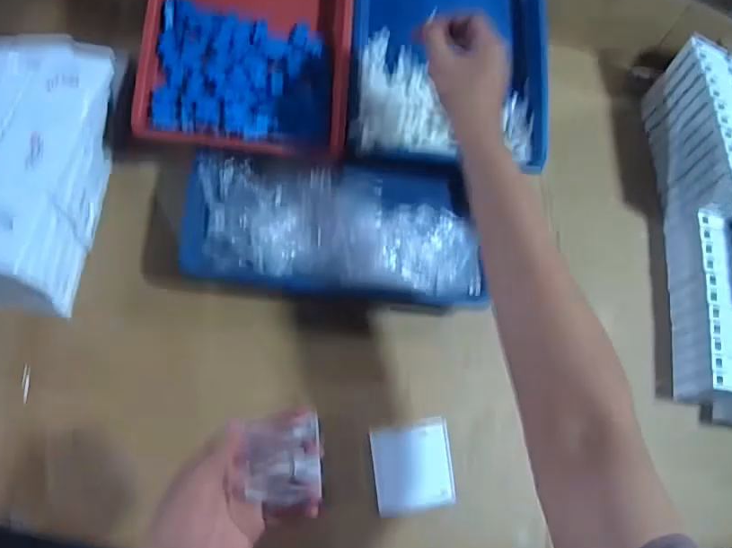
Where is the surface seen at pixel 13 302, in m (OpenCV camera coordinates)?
(-0.406, 0.029, 0.550)

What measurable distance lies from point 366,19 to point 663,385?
599mm

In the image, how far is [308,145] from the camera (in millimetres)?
620

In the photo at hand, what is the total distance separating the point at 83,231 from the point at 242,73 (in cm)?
25.9

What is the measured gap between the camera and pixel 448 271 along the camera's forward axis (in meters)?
0.622

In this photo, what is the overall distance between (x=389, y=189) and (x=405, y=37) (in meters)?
0.189

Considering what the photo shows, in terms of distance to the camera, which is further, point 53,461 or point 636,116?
point 636,116

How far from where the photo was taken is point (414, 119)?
0.627m

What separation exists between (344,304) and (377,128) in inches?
8.02

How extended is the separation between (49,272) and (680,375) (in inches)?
30.41

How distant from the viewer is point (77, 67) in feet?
1.671

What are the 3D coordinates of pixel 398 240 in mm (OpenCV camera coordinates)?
(37, -37, 622)

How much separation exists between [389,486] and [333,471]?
6.3cm

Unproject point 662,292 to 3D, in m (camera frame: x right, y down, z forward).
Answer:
(0.424, 0.018, 0.703)

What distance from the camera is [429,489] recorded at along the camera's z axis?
0.565 metres

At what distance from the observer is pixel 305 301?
592mm

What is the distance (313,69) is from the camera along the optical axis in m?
0.626

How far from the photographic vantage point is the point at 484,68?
464mm

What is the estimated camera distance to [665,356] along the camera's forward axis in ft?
2.216
